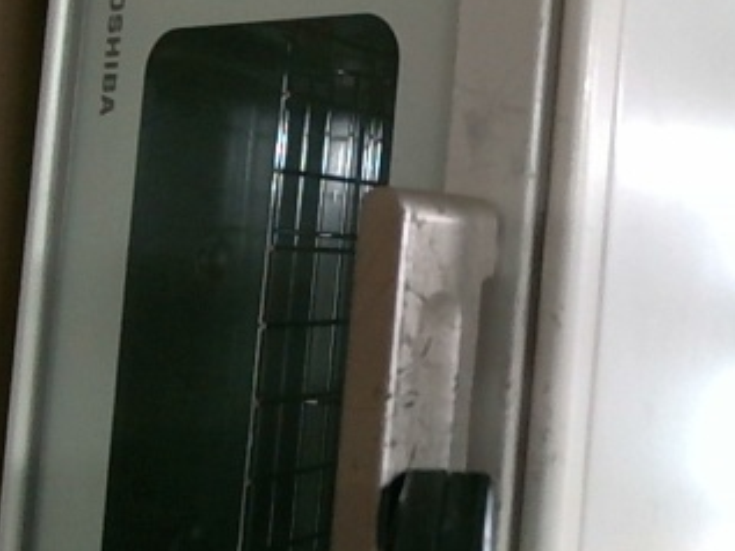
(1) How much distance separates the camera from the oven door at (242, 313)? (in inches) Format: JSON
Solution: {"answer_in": 10.0}
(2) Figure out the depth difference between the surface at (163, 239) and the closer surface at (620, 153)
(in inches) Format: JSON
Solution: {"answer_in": 3.3}
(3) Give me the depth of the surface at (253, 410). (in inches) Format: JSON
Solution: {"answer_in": 9.9}
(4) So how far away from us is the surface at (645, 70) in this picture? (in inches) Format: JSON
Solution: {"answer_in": 7.1}
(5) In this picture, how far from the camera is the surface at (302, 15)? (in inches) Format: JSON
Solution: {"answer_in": 8.4}
